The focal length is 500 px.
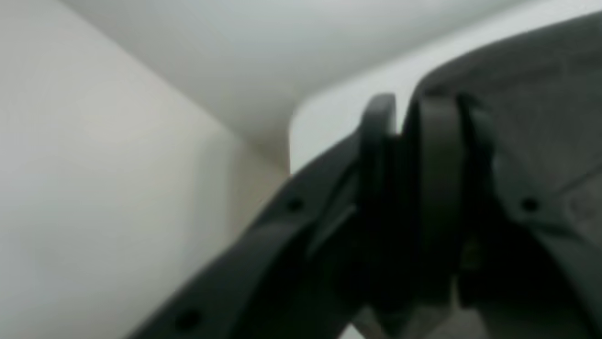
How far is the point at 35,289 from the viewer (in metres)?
0.543

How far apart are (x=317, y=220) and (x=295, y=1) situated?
1.896ft

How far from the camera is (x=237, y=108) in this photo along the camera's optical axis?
2.577ft

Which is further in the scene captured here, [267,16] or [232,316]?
[267,16]

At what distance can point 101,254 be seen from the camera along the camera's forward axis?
1.978ft

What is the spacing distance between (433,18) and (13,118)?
0.475 meters

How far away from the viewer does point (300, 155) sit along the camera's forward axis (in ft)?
2.388

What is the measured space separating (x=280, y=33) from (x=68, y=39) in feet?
0.777

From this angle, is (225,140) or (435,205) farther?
(225,140)

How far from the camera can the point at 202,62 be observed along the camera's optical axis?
2.344 feet

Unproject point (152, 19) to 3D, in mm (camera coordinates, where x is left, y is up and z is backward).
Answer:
(173, 183, -662)

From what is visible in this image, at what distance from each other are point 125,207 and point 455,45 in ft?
1.485

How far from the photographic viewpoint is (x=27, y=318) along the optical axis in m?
0.531

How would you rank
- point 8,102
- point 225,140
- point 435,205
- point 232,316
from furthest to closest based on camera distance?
point 225,140, point 8,102, point 435,205, point 232,316

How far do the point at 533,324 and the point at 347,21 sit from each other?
0.609 meters

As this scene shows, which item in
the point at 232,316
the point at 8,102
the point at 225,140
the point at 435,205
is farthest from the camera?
the point at 225,140

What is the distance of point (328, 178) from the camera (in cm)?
9.7

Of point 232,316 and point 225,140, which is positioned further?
point 225,140

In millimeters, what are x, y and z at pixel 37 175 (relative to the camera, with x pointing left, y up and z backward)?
(256, -5, -575)

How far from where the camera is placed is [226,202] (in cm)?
76.3

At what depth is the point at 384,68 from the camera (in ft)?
2.301

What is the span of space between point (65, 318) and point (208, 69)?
0.343m

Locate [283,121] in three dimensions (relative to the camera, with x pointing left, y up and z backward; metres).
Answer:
(0.023, 0.075, -0.804)
